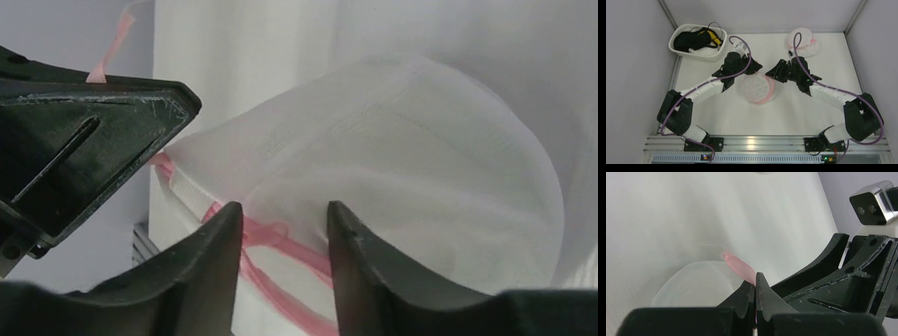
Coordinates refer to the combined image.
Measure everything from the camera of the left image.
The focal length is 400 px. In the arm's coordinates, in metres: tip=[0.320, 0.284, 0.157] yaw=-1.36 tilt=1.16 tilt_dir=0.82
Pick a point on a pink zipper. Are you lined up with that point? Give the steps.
Pink zipper: at (264, 237)
Where the gripper would land if it went straight down: (284, 207)
Gap right in the image ~ 0.004 m
Gap up in the image ~ -0.009 m
Image right, in the arm's axes = (cos(yaw), sin(yaw)) = (cos(-1.36), sin(-1.36)) = (0.209, -0.978)
Image up, in the arm's axes = (-sin(yaw), cos(yaw)) = (0.978, 0.209)
Move = gap right * image right + gap up * image up = 0.004 * (0.209, -0.978) + (-0.009) * (0.978, 0.209) = (-0.008, -0.006) m
Goal = tip + move = (0.320, 0.284) + (-0.008, -0.006) = (0.312, 0.278) m
Distance to move = sqrt((-0.008)**2 + (-0.006)**2) = 0.010 m
Lined up (within 0.02 m)? 0.010 < 0.02, so yes
